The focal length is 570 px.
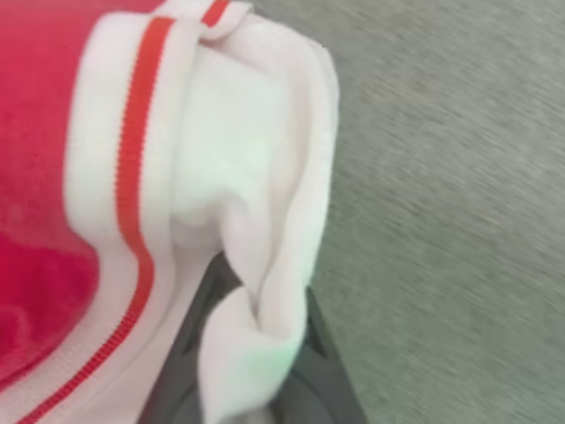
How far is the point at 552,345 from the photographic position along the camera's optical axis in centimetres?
15.8

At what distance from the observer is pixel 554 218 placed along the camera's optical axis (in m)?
0.163

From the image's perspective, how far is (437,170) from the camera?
16.0 cm

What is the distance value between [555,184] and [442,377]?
63 millimetres

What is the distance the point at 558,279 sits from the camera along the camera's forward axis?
0.527 ft

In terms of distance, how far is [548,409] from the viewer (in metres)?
0.155

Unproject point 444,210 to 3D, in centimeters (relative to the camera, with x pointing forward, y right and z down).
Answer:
(15.8, 4.4, -0.1)

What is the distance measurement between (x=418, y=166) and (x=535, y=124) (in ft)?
0.126

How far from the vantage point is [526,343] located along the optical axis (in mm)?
156

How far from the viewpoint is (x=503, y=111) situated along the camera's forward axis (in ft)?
0.547

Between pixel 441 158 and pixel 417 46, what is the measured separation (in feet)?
0.109

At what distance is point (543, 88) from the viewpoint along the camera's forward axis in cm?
17.1

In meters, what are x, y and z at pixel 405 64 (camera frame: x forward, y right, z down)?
(0.164, 0.035, -0.042)

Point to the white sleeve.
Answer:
[226, 132]
